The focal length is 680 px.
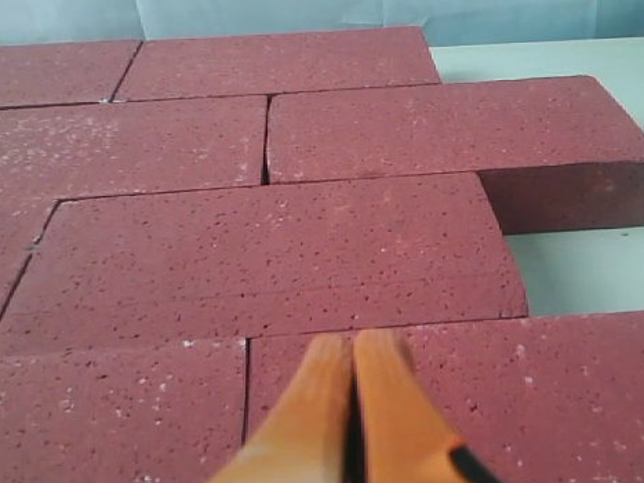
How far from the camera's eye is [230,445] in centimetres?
25.6

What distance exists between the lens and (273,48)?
550mm

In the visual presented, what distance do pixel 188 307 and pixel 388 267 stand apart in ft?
0.31

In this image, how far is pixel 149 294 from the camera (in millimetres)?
325

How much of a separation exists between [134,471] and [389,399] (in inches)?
7.30

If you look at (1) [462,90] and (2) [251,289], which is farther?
(1) [462,90]

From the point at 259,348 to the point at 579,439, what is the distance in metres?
0.13

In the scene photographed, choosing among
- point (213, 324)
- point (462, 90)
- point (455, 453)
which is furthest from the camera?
point (462, 90)

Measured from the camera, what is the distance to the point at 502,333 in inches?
11.34

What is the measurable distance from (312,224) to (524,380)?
14.0 centimetres

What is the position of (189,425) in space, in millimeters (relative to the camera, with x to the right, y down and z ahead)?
(-49, 69, 264)

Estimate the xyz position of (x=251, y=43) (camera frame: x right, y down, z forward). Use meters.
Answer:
(-0.059, -0.165, 0.564)

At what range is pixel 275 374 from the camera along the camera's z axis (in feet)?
0.92

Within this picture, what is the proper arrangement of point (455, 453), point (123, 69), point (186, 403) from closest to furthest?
point (455, 453) < point (186, 403) < point (123, 69)

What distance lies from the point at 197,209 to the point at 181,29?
37.6 cm

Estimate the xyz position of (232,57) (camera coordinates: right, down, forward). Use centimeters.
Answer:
(-7.2, -14.7, 54.2)

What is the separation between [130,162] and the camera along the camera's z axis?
42.2 centimetres

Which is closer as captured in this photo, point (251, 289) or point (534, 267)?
point (251, 289)

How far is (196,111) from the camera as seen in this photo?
1.549 feet

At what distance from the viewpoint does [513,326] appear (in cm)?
29.0

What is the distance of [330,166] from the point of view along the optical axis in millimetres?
404

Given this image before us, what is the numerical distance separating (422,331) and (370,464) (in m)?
0.21
